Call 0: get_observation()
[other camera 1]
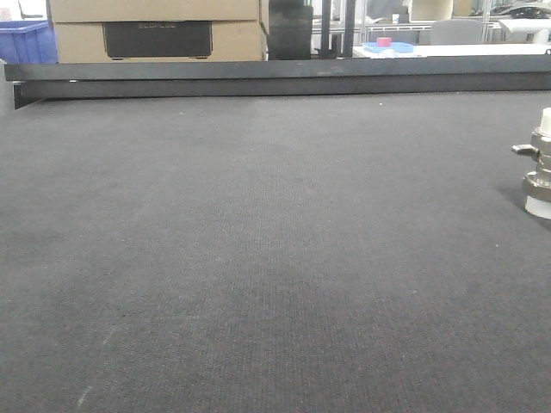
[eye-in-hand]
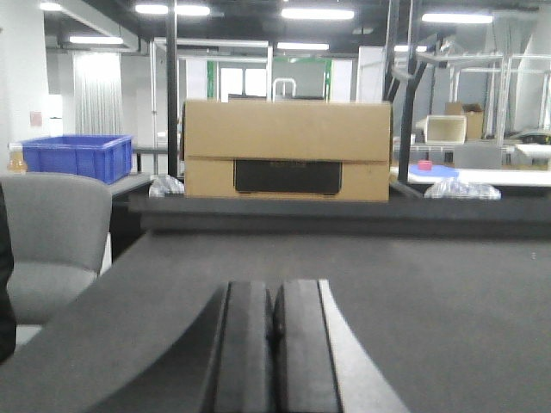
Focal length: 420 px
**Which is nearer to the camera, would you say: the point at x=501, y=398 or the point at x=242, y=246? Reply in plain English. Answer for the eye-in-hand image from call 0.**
Of the point at x=242, y=246 and the point at x=501, y=398, the one nearer the lens is the point at x=501, y=398.

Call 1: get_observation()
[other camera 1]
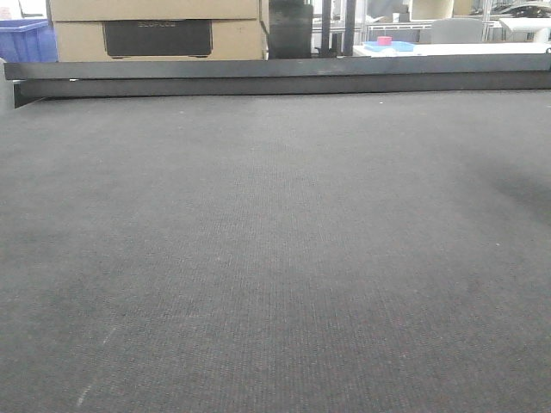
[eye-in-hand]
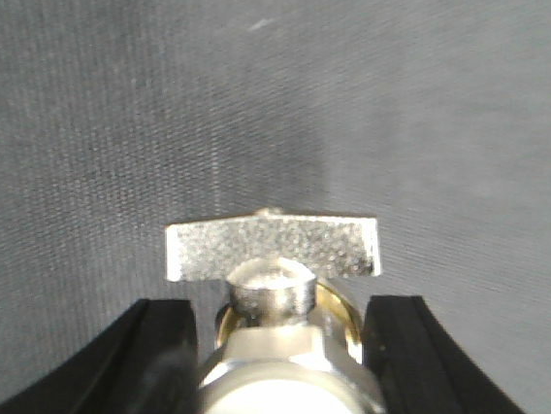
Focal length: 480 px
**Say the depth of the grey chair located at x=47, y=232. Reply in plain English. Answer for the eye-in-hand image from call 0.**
The distance between the lens and the grey chair located at x=47, y=232 is 112.0 centimetres.

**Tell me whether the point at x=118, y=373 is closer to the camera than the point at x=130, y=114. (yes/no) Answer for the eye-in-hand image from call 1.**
Yes.

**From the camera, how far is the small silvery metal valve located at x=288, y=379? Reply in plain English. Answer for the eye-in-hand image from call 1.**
The small silvery metal valve located at x=288, y=379 is at a depth of 8.0 centimetres.

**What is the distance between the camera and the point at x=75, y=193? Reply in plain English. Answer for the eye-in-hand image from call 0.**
The point at x=75, y=193 has a depth from the camera of 110.2 centimetres.

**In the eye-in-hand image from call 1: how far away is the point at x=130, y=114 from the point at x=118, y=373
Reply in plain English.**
As the crow flies, the point at x=118, y=373 to the point at x=130, y=114 is 9.8 centimetres.

